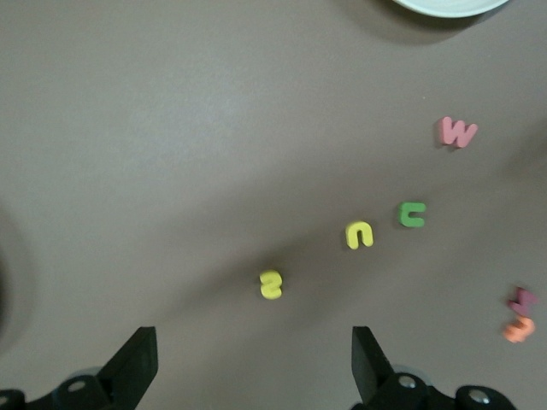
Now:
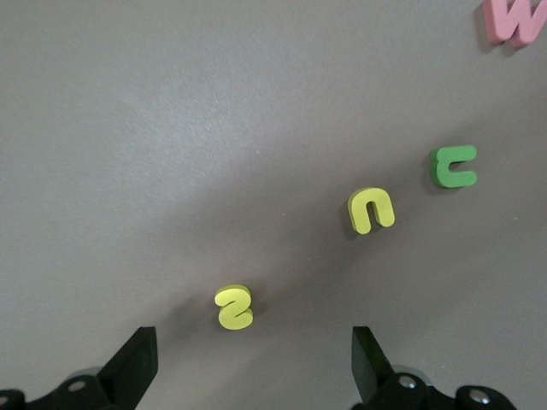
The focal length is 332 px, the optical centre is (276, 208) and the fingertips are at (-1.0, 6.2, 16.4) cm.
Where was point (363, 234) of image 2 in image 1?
[353, 249]
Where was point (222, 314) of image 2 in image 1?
[263, 287]
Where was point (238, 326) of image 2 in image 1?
[272, 297]
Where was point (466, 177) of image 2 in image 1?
[417, 221]
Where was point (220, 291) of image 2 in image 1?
[263, 273]
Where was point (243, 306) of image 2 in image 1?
[276, 284]
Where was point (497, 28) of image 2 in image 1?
[444, 137]
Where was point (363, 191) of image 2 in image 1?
[355, 223]
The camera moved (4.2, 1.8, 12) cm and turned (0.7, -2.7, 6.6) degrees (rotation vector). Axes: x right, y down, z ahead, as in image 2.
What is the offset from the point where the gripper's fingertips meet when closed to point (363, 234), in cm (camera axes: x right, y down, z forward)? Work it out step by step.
Match in image 1: (353, 249)
Lens distortion: small, but the parallax is too slight for a reliable depth
Depth ≈ 19.4 cm
Right of the camera = (x - centre x) * depth / focal length = (363 - 276) * 19.4 / 332 = 5.1 cm
Down from the camera = (y - centre y) * depth / focal length = (234 - 208) * 19.4 / 332 = 1.5 cm
From the fingertips = (right, down, depth) - fingertips = (5.1, 1.5, 19.4) - (-1.0, 6.2, 16.4) = (6.1, -4.7, 3.0) cm
Would closing now pinch that exact spot? no
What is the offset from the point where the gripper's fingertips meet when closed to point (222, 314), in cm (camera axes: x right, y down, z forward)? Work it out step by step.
Match in image 1: (263, 287)
Lens distortion: small
With the camera's turn undone = (263, 287) rotated by (-0.7, 2.7, -6.6) degrees = (288, 291)
Shift in x = 288 - 222 = 66 px
Pixels from centre = 288 - 276 = 12 px
Depth = (focal length * move right - pixels from centre * move ahead) / shift = (332 * 4.2 - 12 * 12) / 66 = (1394.4 - 144) / 66 = 1250.4 / 66 = 18.9 cm
Right of the camera = (x - centre x) * depth / focal length = (222 - 276) * 18.9 / 332 = -3.1 cm
Down from the camera = (y - centre y) * depth / focal length = (314 - 208) * 18.9 / 332 = 6.0 cm
From the fingertips = (right, down, depth) - fingertips = (-3.1, 6.0, 18.9) - (-1.0, 6.2, 16.4) = (-2.1, -0.2, 2.5) cm
Would closing now pinch that exact spot? no
